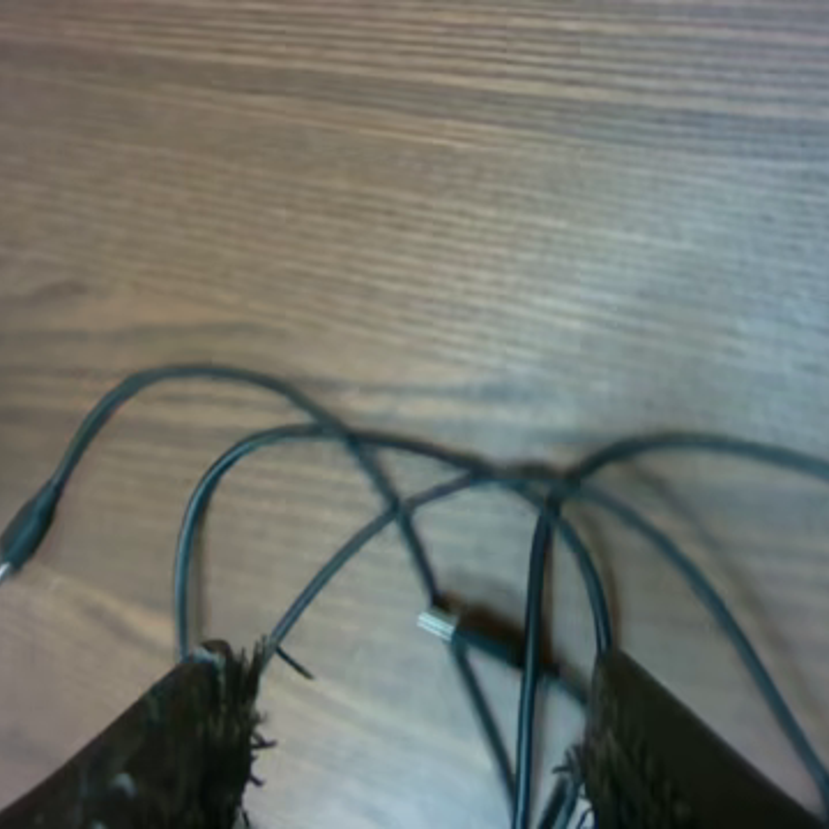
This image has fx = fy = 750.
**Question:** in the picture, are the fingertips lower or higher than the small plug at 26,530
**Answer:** lower

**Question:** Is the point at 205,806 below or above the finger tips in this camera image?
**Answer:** below

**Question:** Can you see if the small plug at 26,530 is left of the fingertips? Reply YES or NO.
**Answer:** YES

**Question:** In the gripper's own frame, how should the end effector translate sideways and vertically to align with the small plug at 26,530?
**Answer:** left by 16.4cm / down by 9.8cm

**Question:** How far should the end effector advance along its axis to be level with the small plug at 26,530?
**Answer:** 18.1cm

